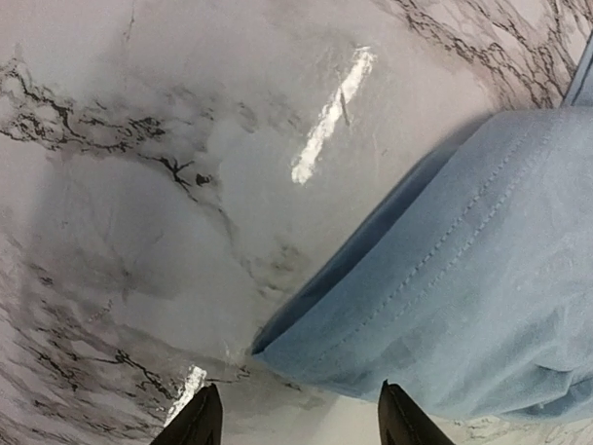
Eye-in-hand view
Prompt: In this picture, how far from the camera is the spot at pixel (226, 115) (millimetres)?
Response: 84 millimetres from the camera.

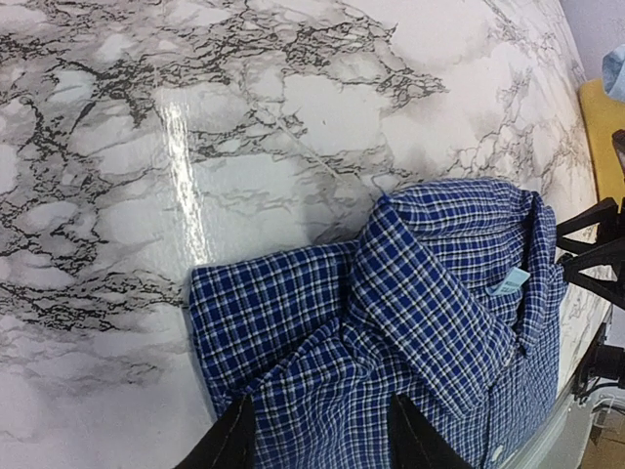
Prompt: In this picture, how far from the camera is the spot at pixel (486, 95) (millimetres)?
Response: 227 millimetres from the camera.

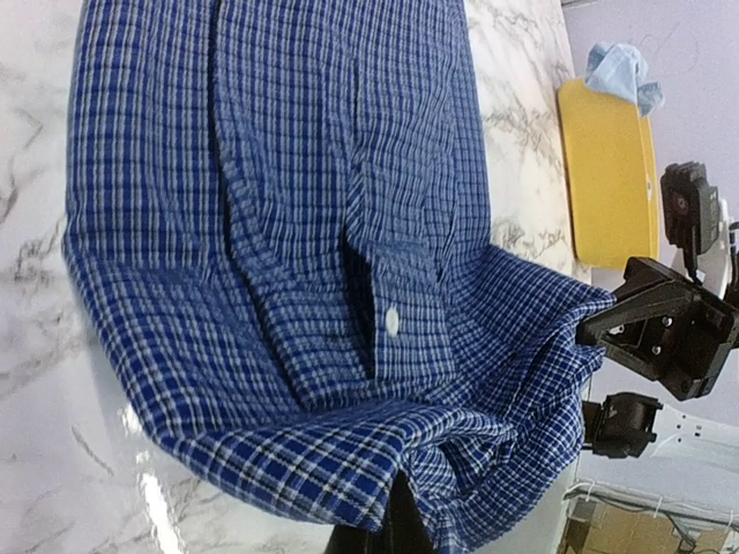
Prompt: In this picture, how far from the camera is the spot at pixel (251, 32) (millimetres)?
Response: 157 millimetres from the camera.

